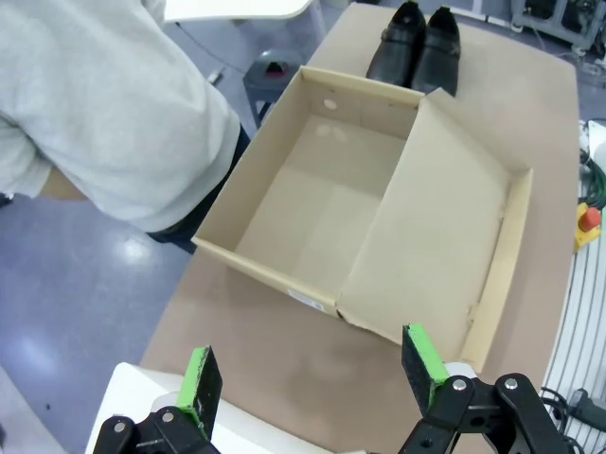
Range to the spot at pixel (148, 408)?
34.8 centimetres
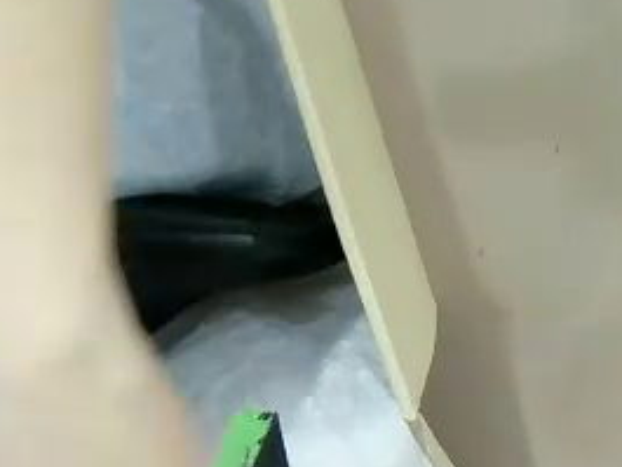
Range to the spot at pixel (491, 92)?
37.6 centimetres
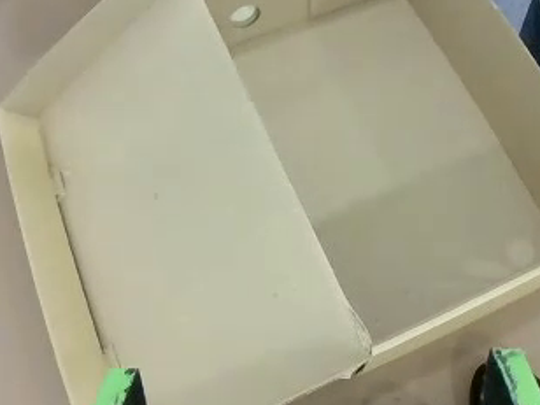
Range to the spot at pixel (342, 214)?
52.7 centimetres
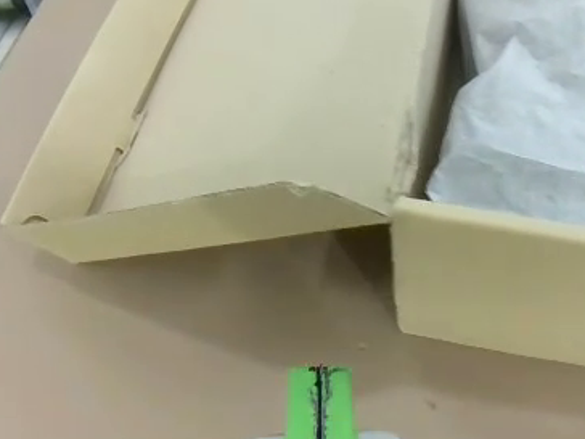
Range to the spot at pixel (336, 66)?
20.4 centimetres
